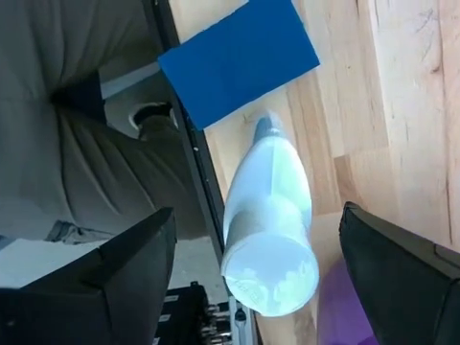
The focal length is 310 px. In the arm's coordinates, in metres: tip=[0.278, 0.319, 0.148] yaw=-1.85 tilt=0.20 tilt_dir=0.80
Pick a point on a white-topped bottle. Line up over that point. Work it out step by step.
White-topped bottle: at (269, 222)
Going straight down, the gripper lands at: (263, 224)
Error right in the image ≈ 0.004 m
Error up in the image ≈ 0.008 m
Image right, in the arm's axes = (cos(yaw), sin(yaw)) = (cos(-1.85), sin(-1.85)) = (-0.276, -0.961)
Image up, in the arm's axes = (-sin(yaw), cos(yaw)) = (0.961, -0.276)
Move = error right × image right + error up × image up = 0.004 × (-0.276, -0.961) + 0.008 × (0.961, -0.276) = (0.007, -0.006) m
New position = tip + move = (0.278, 0.319) + (0.007, -0.006) = (0.285, 0.313) m
Length of the move = √(0.007² + (-0.006)²) = 0.009 m
Lined up before moving (within 0.02 m)? 0.009 < 0.02, so yes
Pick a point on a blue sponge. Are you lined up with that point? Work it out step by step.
Blue sponge: at (239, 60)
Going straight down, the gripper lands at: (263, 224)
Error right in the image ≈ -0.031 m
Error up in the image ≈ 0.065 m
Image right, in the arm's axes = (cos(yaw), sin(yaw)) = (cos(-1.85), sin(-1.85)) = (-0.276, -0.961)
Image up, in the arm's axes = (-sin(yaw), cos(yaw)) = (0.961, -0.276)
Move = error right × image right + error up × image up = -0.031 × (-0.276, -0.961) + 0.065 × (0.961, -0.276) = (0.071, 0.012) m
New position = tip + move = (0.278, 0.319) + (0.071, 0.012) = (0.349, 0.331) m
Length of the move = √(0.071² + 0.012²) = 0.072 m
Lined up (within 0.02 m)? 0.072 ≥ 0.02, so no
